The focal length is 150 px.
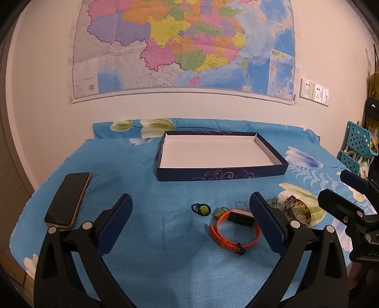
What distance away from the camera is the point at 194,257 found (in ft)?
0.487

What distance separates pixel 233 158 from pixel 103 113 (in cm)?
48.5

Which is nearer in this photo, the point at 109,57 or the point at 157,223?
the point at 157,223

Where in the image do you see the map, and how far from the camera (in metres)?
(185, 45), 0.378 metres

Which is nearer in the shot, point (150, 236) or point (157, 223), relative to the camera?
point (150, 236)

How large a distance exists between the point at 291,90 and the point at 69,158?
829 mm

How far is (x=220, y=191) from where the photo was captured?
0.855ft

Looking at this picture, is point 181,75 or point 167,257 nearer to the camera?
point 167,257

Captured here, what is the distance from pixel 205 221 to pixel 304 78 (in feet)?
2.194

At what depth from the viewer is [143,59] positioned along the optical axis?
1.296 feet

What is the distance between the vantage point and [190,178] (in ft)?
0.917

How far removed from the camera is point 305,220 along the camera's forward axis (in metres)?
0.180

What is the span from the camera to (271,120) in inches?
20.27

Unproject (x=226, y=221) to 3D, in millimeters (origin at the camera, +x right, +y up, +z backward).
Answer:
(55, -105, -200)

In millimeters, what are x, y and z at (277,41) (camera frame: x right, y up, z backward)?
(328, 422, -357)

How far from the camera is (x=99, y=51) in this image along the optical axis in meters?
0.355

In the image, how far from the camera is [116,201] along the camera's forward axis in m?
0.222

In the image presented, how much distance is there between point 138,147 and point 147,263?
0.308m

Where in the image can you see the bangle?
[298,210]

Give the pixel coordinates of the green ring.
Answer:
(201, 209)
